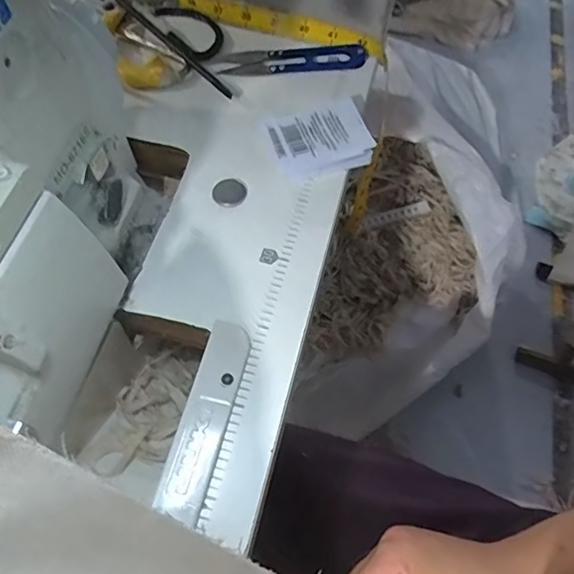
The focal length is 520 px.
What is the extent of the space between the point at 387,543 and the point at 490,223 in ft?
1.469

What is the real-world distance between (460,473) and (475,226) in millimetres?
572

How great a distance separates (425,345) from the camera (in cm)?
76.8

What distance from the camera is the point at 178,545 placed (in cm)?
22.2

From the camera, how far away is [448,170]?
2.135ft

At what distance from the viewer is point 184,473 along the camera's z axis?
26.8cm

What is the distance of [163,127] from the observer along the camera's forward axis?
1.292 ft

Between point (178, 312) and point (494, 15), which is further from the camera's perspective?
point (494, 15)

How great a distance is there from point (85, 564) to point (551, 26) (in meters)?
1.890

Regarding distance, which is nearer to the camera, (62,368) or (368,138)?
(62,368)

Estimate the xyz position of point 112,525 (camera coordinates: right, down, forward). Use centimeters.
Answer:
(-6.8, 9.3, 20.3)

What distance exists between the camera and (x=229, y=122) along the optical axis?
385mm

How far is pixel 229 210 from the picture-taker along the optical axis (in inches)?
13.96

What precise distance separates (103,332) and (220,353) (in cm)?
6.7

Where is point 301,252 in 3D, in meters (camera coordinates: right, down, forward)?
(0.009, -0.023, 0.338)

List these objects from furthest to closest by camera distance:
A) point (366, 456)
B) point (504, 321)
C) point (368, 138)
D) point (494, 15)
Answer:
point (494, 15) → point (504, 321) → point (366, 456) → point (368, 138)

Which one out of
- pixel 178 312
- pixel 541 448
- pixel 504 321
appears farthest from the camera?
pixel 504 321

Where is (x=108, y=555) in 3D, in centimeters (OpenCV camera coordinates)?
(-6.9, 10.3, 20.1)

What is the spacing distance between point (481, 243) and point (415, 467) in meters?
0.311

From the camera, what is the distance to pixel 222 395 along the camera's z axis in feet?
0.947

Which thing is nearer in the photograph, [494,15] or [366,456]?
[366,456]

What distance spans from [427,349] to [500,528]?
380mm

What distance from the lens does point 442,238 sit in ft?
2.365
